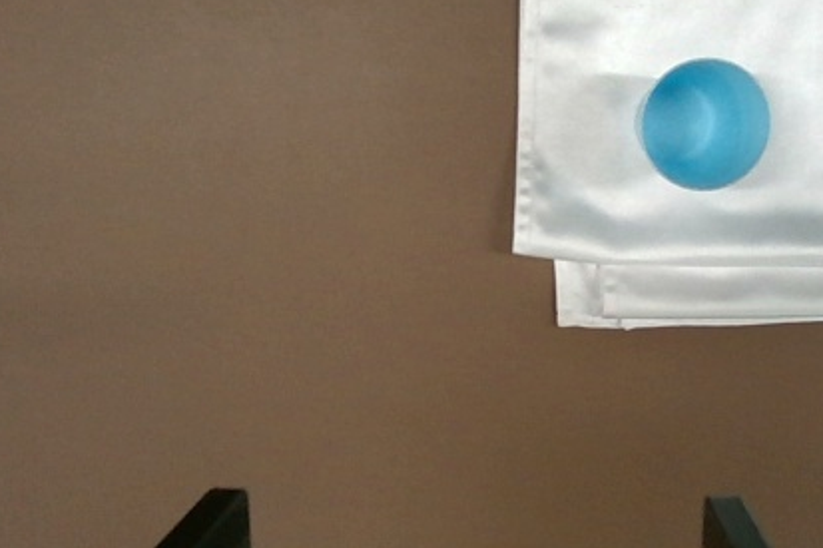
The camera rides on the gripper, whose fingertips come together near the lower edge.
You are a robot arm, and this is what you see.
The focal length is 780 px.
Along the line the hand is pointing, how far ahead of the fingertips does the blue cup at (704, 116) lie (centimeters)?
27.7 centimeters
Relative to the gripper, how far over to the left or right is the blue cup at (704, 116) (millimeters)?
right: 109 millimeters
